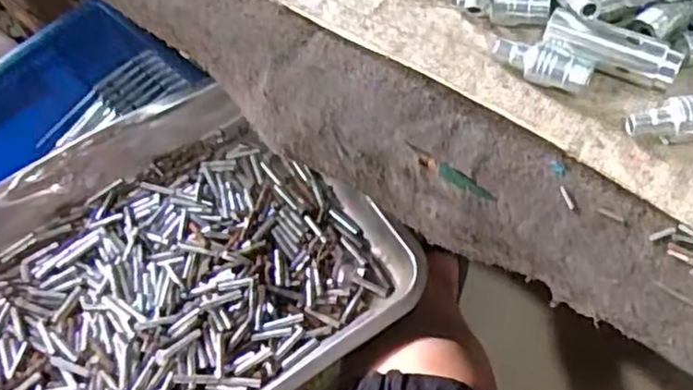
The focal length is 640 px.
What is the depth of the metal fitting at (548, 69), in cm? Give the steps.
Endpoints: (492, 46), (589, 81)
Physical size ≈ 5.4 cm
Apparent size = √((589 − 492)² + (81 − 46)²) = 103 px
Distance = focal length × physical size / apparent size = 640 × 5.4 / 103 = 33.6 cm
